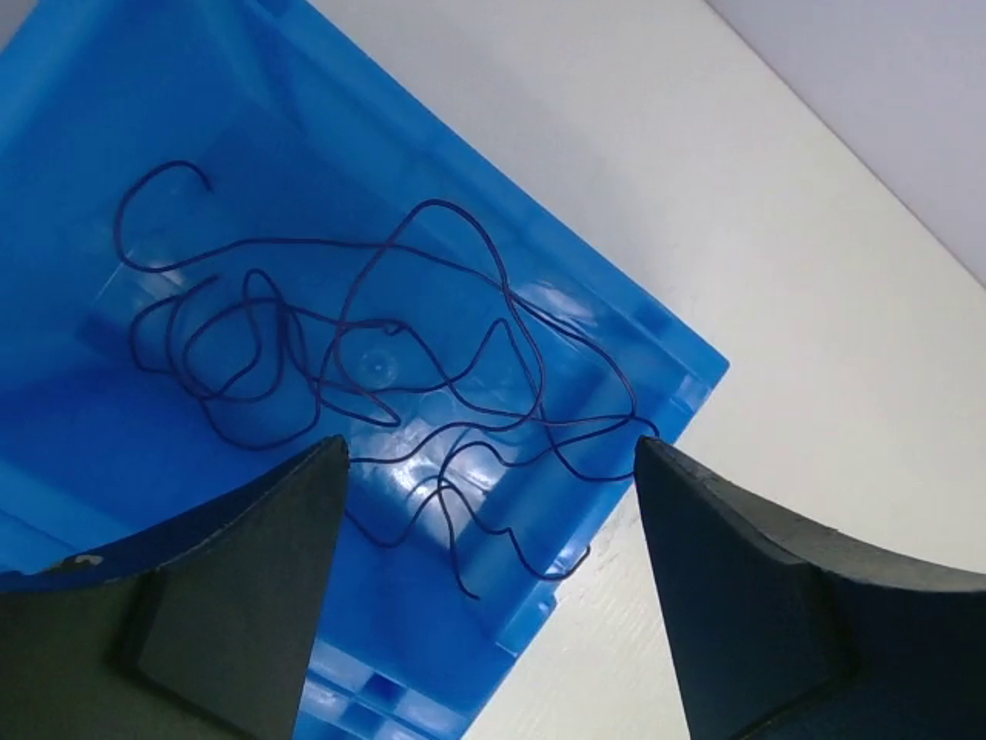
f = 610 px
In the photo, does the blue plastic bin seen at (310, 142) appear to the left of the hand? Return a boolean.
=> True
How far must the jaws travel forward to reach the level of the blue plastic bin seen at (310, 142)? (in cm) Just the number.
=> 16.0
